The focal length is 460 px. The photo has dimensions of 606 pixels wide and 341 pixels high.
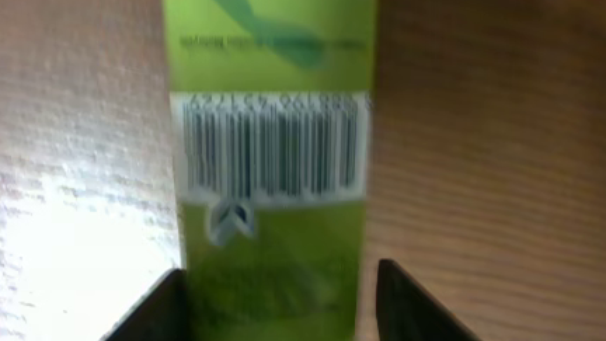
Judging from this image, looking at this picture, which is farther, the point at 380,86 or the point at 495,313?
the point at 495,313

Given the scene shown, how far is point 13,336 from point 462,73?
16.4 cm

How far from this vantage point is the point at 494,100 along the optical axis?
0.493 ft

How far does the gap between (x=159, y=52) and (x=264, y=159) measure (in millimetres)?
68

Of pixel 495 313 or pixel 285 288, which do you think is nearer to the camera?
pixel 285 288

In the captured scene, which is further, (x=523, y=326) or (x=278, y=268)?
(x=523, y=326)

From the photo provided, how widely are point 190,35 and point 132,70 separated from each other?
0.06m

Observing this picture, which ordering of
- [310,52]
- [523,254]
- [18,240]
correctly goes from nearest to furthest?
[310,52]
[18,240]
[523,254]

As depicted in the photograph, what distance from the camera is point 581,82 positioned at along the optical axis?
154mm

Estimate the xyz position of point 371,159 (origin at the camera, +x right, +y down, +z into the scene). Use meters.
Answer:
(0.021, -0.004, 0.148)

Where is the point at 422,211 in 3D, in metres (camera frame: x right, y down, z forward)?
(0.039, 0.013, 0.155)

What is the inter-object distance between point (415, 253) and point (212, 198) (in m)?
0.10

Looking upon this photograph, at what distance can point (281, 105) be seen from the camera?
0.252ft

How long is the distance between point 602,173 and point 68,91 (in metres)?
0.18

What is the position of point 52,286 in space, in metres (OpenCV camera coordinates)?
(-0.078, 0.036, 0.139)

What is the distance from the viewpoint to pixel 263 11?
0.07 metres

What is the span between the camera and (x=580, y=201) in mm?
166

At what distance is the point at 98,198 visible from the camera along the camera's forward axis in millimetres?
134

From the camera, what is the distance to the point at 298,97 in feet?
0.25

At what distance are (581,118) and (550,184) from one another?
0.080 feet

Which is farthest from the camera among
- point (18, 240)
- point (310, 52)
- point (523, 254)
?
point (523, 254)

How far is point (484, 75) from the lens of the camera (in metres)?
0.15

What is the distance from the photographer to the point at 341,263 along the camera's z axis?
87mm
